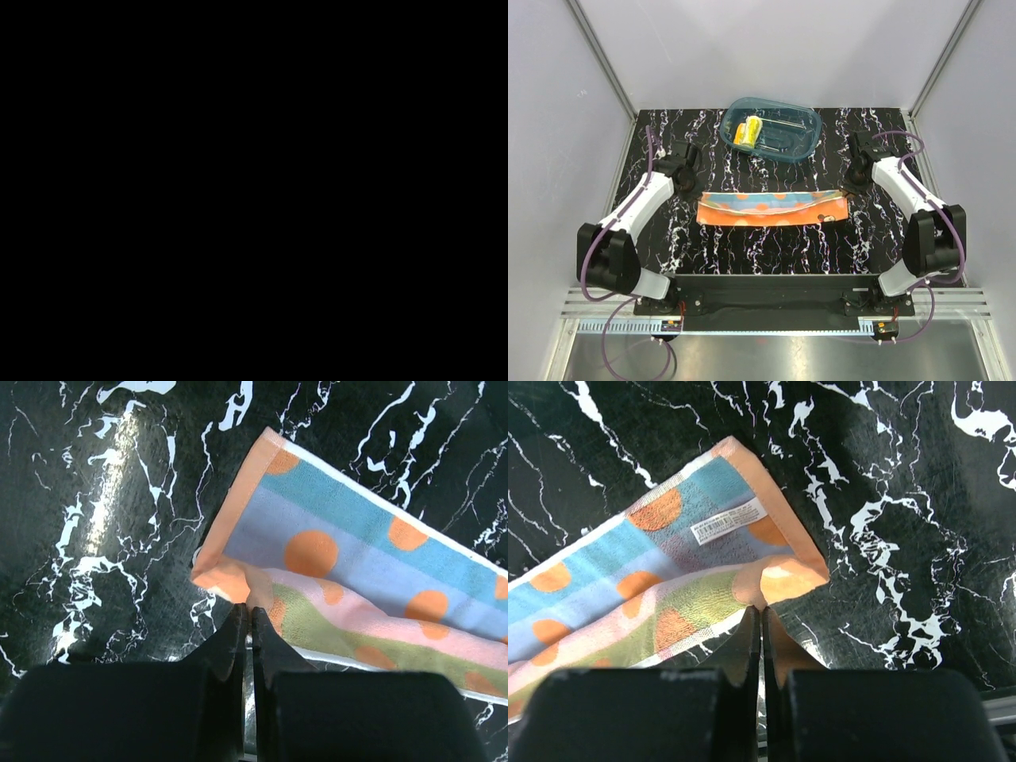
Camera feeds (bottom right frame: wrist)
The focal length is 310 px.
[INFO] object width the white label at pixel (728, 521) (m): 0.015
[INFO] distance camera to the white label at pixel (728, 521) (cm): 22.6
